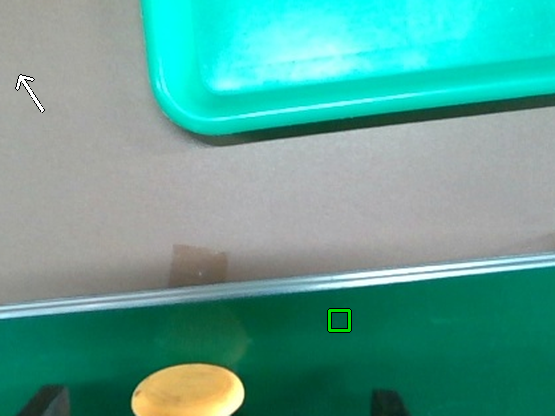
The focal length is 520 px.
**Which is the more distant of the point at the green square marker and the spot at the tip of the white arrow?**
the spot at the tip of the white arrow

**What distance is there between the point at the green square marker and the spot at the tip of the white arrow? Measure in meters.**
about 0.205 m

